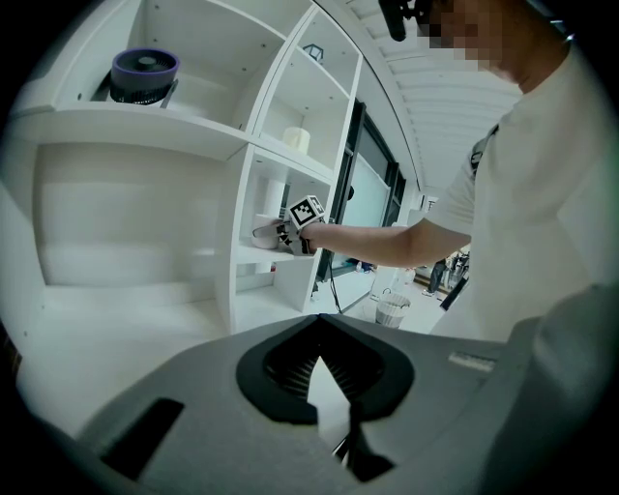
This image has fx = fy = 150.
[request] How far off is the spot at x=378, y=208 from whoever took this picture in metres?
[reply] 2.54 meters.
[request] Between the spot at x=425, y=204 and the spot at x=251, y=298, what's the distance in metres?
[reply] 5.69 meters.
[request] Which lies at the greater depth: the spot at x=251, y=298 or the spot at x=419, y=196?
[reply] The spot at x=419, y=196.
